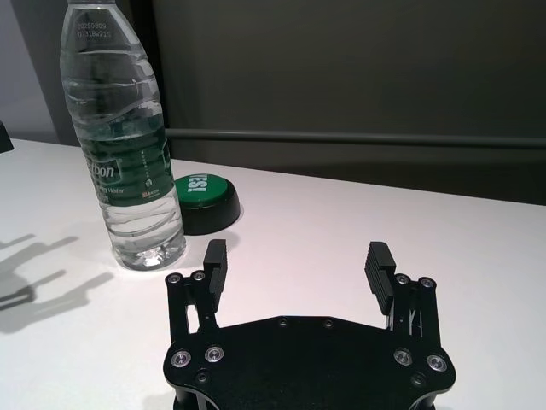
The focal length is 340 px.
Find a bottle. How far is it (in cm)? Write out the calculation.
Position in the image: (107, 73)
Endpoints: (79, 141), (163, 123)
Size in the image = √((163 - 79)² + (141 - 123)²) = 86 px
Actual size ≈ 5.9 cm
Depth = focal length · actual size / size in the image = 340 · 5.9 / 86 = 23.3 cm
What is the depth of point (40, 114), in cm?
58.1
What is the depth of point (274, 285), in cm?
28.0
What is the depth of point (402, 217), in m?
0.371
